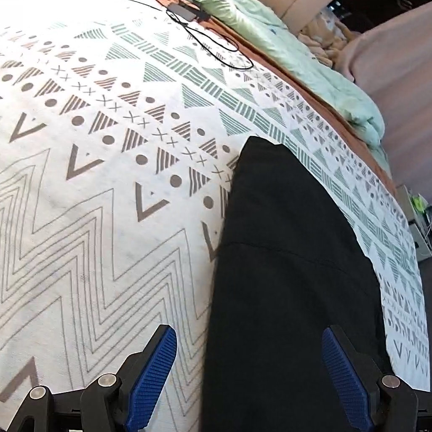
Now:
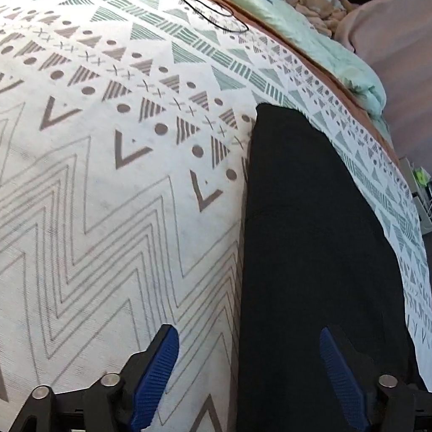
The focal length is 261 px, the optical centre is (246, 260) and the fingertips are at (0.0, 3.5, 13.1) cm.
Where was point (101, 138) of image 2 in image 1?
[123, 190]
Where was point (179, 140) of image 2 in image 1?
[191, 191]
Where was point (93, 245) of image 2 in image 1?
[121, 291]
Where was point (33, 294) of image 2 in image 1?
[70, 333]
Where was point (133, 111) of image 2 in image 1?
[150, 162]
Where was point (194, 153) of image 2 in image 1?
[205, 204]
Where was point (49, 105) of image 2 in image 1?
[73, 154]
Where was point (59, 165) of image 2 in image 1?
[87, 216]
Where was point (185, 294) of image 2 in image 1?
[199, 334]
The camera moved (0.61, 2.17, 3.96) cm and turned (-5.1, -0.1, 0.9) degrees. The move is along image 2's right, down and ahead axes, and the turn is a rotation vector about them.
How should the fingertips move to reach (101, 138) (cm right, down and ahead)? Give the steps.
In image 1: (123, 190)
Lens distortion: too large to triangulate
Depth ~ 19.6 cm
Right of the camera ~ -13.5 cm
Down from the camera ~ -11.4 cm
From the fingertips = (right, down, depth) - fingertips = (-13.5, -11.4, 19.6) - (0.0, 3.5, 13.1) = (-13.5, -14.9, 6.5) cm
Would closing now pinch that exact spot? no
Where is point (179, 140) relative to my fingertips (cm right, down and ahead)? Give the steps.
In image 1: (191, 191)
Lens distortion: too large to triangulate
Depth ~ 25.2 cm
Right of the camera ~ -7.2 cm
Down from the camera ~ -12.9 cm
From the fingertips = (right, down, depth) - fingertips = (-7.2, -12.9, 25.2) - (0.0, 3.5, 13.1) = (-7.2, -16.4, 12.1) cm
Would closing now pinch that exact spot? no
